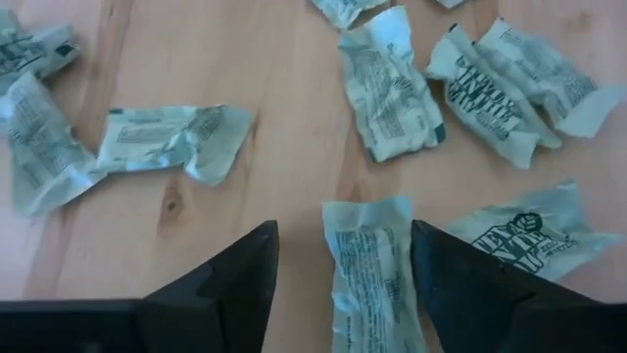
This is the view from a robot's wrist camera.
Prompt: In which lateral direction, left or right, does the green-white paper packet near (397, 111) sit relative to the gripper?
Response: right

Prompt: sideways move needed to align with the pale green packet near (521, 55) in mm? Positive means left.
Response: -68

Prompt: Give the along-axis distance from the fingertip plane to the pale green packet near (521, 55). Report lengths in mm.
Response: 33

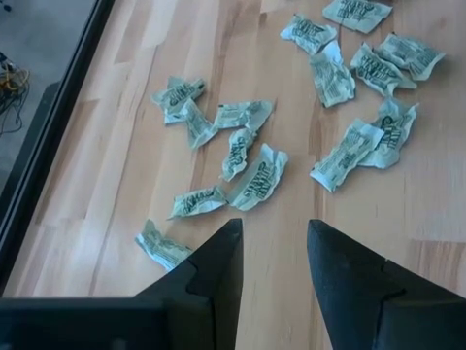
Prompt: In which lateral direction, left or right, does the pale green packet near (310, 34) sit relative to the gripper?
Response: right

Prompt: sideways move needed to align with the green-white paper packet near (254, 189) in mm? Count left as positive.
Response: +5

Prompt: Give the along-axis distance from the fingertip plane to the pale green packet near (310, 34). Report lengths in mm.
Response: 220

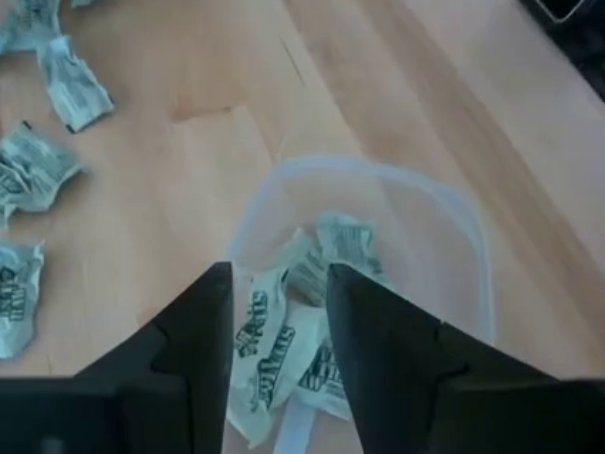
Prompt: In which lateral direction, left or right, does the green-white paper packet near (13, 257) sit relative to the gripper?
Response: left

Prompt: Give the along-axis distance from the fingertip plane to the green-white paper packet near (13, 257). Report lengths in mm.
Response: 92

